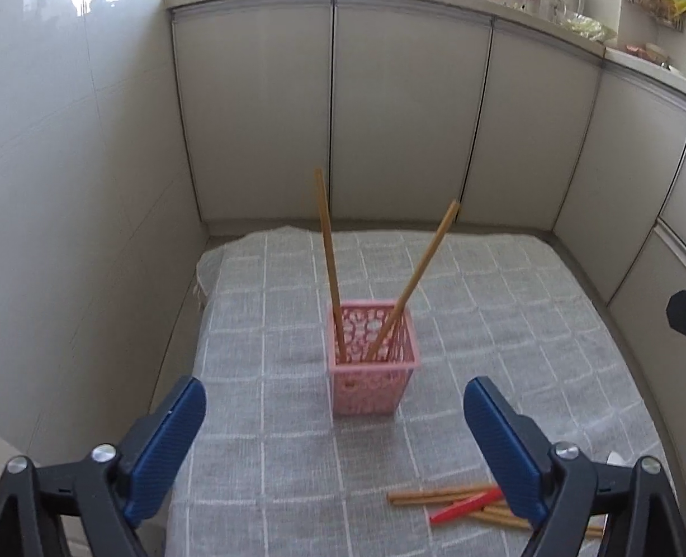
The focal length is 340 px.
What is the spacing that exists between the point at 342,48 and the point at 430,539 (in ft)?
2.841

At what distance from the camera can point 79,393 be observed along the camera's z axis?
373mm

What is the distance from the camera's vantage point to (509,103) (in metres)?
0.752

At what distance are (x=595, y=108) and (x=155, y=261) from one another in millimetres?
1258

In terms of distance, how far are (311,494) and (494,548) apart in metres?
0.181

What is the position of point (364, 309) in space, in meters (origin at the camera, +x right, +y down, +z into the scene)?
(0.020, 0.028, 0.314)

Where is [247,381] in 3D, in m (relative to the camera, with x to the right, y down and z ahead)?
(-0.101, 0.108, 0.341)

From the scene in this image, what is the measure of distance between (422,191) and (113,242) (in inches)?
30.74

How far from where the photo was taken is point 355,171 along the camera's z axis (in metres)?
0.875

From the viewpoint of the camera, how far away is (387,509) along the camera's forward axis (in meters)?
0.251

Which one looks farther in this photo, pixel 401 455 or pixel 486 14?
pixel 486 14

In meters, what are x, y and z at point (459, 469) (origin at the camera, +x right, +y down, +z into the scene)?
(0.114, 0.183, 0.279)

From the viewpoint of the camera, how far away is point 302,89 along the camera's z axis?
71.2cm

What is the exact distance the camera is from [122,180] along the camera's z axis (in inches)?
19.63

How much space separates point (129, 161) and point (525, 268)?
71.4 centimetres

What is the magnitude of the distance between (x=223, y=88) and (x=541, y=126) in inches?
33.55

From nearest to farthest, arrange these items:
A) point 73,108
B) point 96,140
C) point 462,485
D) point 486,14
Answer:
point 462,485, point 73,108, point 96,140, point 486,14

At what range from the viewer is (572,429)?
0.997 feet

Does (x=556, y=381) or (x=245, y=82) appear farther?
(x=245, y=82)

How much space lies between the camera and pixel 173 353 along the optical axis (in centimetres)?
70.3

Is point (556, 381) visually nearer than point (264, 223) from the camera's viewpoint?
Yes

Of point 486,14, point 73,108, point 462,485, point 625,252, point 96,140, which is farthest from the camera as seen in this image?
point 625,252

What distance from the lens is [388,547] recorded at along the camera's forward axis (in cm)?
22.4
